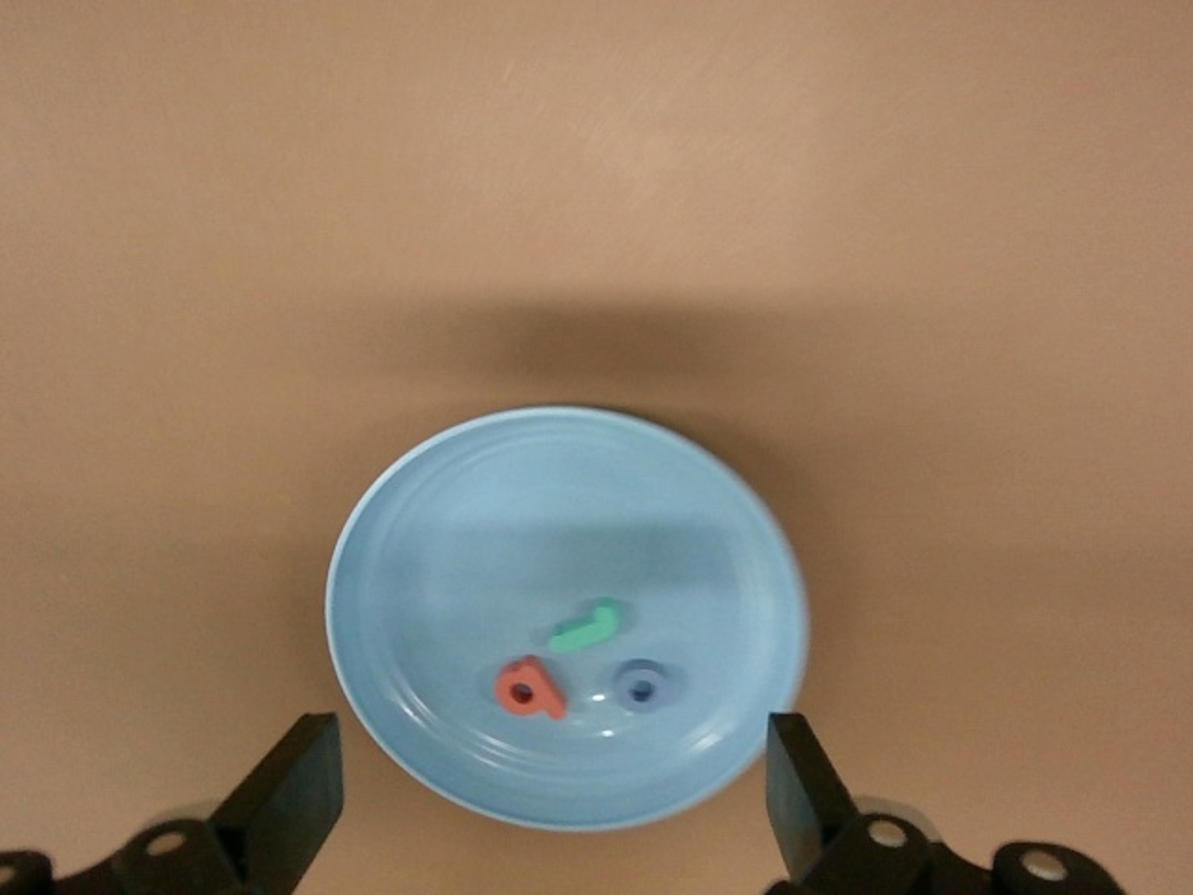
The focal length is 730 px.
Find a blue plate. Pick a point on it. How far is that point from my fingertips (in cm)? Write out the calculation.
Where the fingertips would meet: pixel (556, 729), depth ≈ 16.4 cm
Blue plate: pixel (569, 610), depth ≈ 31.6 cm
Ahead = object depth − fingertip depth = 31.6 − 16.4 = 15.2 cm
Right of the fingertips ≈ -0.4 cm
Down from the fingertips ≈ 0.5 cm
Total distance = √(ahead² + right² + down²) = √(15.2² + (-0.4)² + 0.5²) = 15.2 cm
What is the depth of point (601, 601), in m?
0.311
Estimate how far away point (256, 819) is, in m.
0.114
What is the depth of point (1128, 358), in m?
0.278
